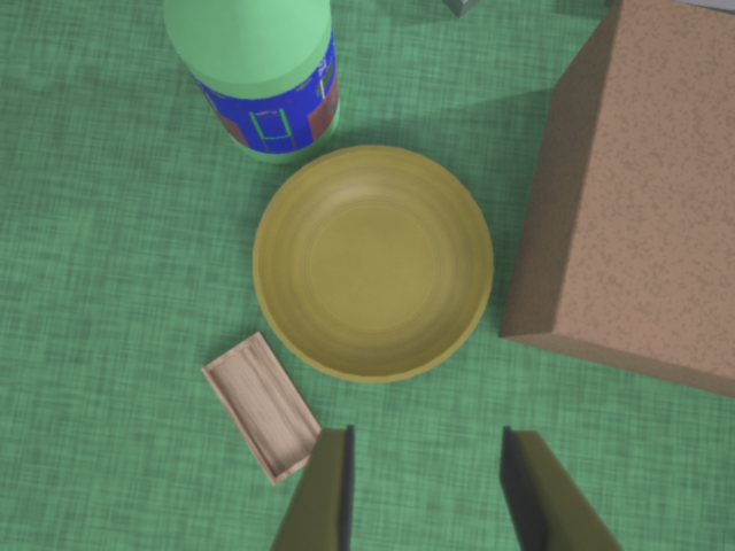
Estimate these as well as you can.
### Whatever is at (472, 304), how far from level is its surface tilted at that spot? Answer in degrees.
~53 deg.

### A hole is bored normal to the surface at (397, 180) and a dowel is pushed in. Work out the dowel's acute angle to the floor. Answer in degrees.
~51 deg.

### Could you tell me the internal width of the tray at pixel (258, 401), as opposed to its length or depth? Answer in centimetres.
~2.9 centimeters.

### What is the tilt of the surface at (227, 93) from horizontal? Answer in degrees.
~90 deg.

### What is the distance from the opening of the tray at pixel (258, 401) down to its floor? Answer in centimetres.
~0.8 centimeters.

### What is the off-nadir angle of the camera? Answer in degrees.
~8 deg.

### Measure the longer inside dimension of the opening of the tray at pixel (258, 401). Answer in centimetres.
~6.3 centimeters.

